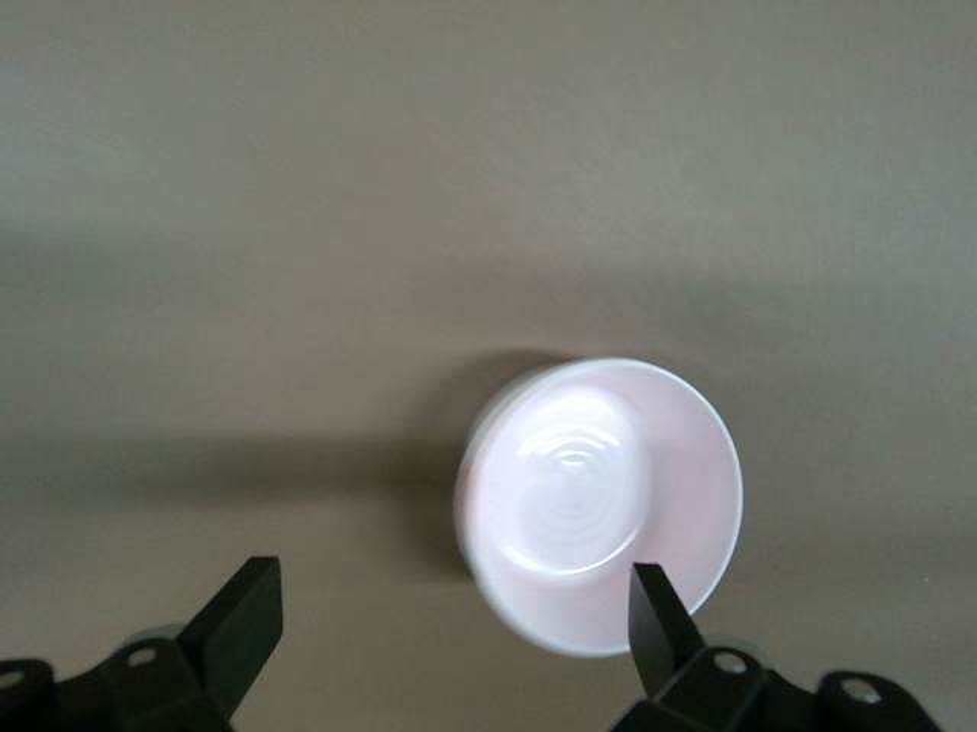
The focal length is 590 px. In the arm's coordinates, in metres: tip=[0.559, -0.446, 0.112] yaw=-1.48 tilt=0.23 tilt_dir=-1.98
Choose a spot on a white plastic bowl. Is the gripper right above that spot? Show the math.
White plastic bowl: pixel (602, 465)
Spot straight below the gripper: (420, 460)
Gap right in the image ≈ 0.079 m
Gap up in the image ≈ -0.001 m
Image right, in the arm's axes = (cos(yaw), sin(yaw)) = (cos(-1.48), sin(-1.48)) = (0.091, -0.996)
Image up, in the arm's axes = (-sin(yaw), cos(yaw)) = (0.996, 0.091)
Move = gap right · image right + gap up · image up = 0.079 · (0.091, -0.996) + (-0.001) · (0.996, 0.091) = (0.006, -0.079) m
Target = tip + move = (0.559, -0.446) + (0.006, -0.079) = (0.565, -0.525) m
Length of the move = √(0.006² + (-0.079)²) = 0.079 m
Lined up (within 0.02 m)? 0.079 ≥ 0.02, so no
